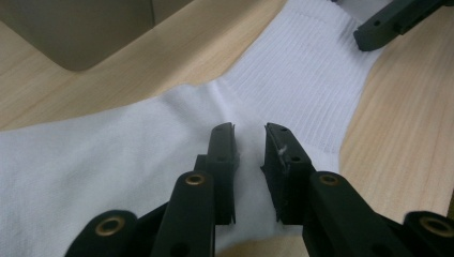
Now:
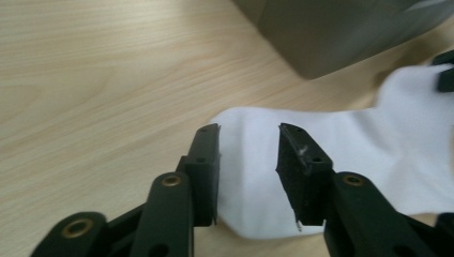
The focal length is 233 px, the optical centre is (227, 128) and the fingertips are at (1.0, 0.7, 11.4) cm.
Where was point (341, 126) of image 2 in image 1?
[147, 119]
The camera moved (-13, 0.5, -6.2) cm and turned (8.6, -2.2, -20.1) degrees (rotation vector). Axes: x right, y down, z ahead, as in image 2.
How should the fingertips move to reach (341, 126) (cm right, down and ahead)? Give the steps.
In image 1: (147, 119)
Lens distortion: small
Without the rotation = (147, 119) rotated by (-8.6, 2.2, 20.1) degrees = (159, 128)
Shift in x = 159 - 341 = -182 px
Pixels from centre = 159 - 227 = -68 px
Depth = (focal length · move right - pixels from centre · move ahead) / shift = (233 · (-13) - (-68) · (-6.2)) / (-182) = (-3029 - 421.6) / (-182) = -3450.6 / (-182) = 19.0 cm
Right of the camera = (x - centre x) · depth / focal length = (341 - 227) · 19.0 / 233 = 9.3 cm
Down from the camera = (y - centre y) · depth / focal length = (126 - 128) · 19.0 / 233 = -0.2 cm
Offset = (right, down, depth) - fingertips = (9.3, -0.2, 19.0) - (1.0, 0.7, 11.4) = (8.3, -0.9, 7.6) cm
Between the fingers? no
